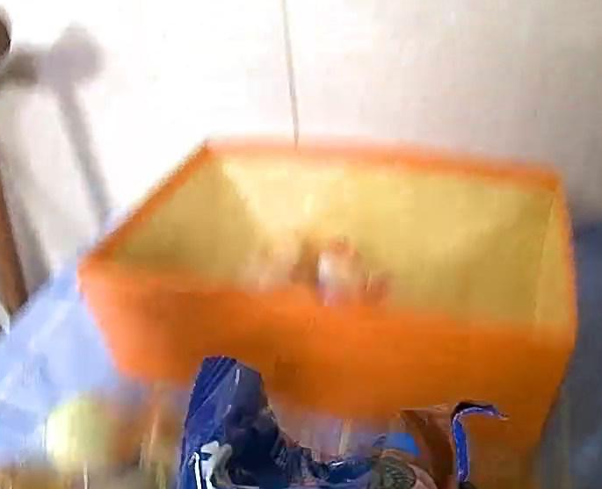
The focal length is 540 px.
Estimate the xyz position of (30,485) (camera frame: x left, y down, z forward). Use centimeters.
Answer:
(18.7, 15.3, 30.7)

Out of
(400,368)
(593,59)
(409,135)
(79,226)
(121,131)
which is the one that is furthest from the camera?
(79,226)

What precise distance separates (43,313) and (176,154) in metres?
0.227

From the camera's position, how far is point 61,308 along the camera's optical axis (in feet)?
1.658

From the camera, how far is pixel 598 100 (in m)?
0.401

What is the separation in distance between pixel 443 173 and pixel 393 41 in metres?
0.125

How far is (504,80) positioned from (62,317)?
458 millimetres

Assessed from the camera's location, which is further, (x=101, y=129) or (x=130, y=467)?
(x=101, y=129)

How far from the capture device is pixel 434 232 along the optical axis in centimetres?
47.1

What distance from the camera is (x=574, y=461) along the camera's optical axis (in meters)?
0.302

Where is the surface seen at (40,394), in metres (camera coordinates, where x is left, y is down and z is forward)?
(0.221, 0.117, 0.408)

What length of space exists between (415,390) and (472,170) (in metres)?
0.210

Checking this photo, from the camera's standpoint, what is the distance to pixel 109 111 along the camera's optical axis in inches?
23.69

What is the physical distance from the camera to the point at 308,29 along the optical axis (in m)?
0.470

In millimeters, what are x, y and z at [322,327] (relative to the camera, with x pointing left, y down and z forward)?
(-11, 45, 294)

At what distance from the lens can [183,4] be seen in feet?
1.626

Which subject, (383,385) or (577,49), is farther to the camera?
(577,49)

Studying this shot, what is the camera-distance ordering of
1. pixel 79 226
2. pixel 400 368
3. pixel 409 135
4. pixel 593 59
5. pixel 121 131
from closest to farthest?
pixel 400 368 < pixel 593 59 < pixel 409 135 < pixel 121 131 < pixel 79 226

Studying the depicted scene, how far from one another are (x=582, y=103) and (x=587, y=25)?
0.070 metres

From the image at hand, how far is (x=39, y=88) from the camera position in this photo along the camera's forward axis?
617 mm

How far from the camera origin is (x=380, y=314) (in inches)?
10.98

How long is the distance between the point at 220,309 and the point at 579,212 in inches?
13.75

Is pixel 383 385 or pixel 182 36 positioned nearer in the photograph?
pixel 383 385
